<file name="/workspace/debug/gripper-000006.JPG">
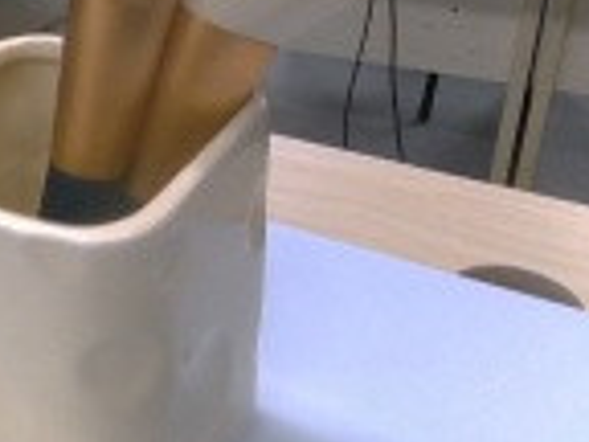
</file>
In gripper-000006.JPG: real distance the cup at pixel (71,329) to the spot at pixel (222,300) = 4.6 cm
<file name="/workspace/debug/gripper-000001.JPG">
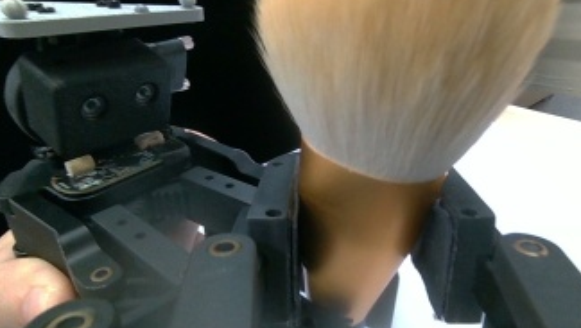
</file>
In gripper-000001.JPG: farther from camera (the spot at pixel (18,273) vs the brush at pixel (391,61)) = the spot at pixel (18,273)
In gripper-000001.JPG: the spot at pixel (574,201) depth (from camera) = 31.0 cm
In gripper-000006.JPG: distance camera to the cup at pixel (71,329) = 17.0 cm
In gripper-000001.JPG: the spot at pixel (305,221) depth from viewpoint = 8.8 cm
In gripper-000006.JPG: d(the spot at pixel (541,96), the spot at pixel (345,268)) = 121.2 cm
